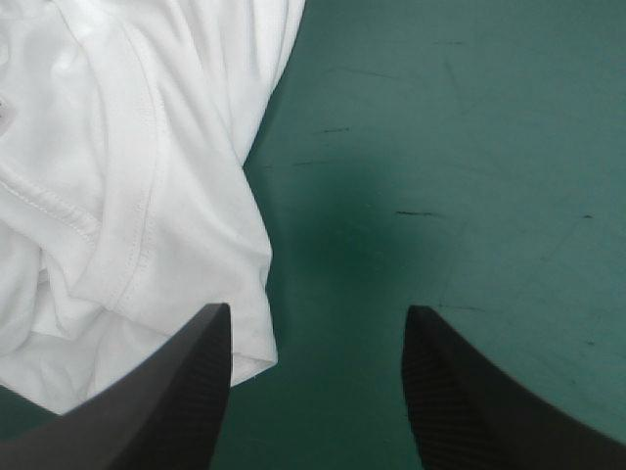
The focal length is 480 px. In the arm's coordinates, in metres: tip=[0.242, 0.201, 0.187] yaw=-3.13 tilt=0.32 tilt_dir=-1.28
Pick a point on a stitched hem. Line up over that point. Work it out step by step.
Stitched hem: at (148, 196)
Where the gripper would land: (333, 267)
Gap right in the picture ≈ -0.080 m
Gap up in the picture ≈ 0.032 m
Picture right, in the arm's axes = (cos(yaw), sin(yaw)) = (cos(-3.13), sin(-3.13)) = (-1.000, -0.012)
Picture up, in the arm's axes = (-sin(yaw), cos(yaw)) = (0.012, -1.000)
Move = gap right · picture right + gap up · picture up = -0.080 · (-1.000, -0.012) + 0.032 · (0.012, -1.000) = (0.080, -0.031) m
Goal = tip + move = (0.242, 0.201) + (0.080, -0.031) = (0.322, 0.170) m
Length of the move = √(0.080² + (-0.031)²) = 0.086 m
Lined up before the move (within 0.02 m)? 0.086 ≥ 0.02, so no
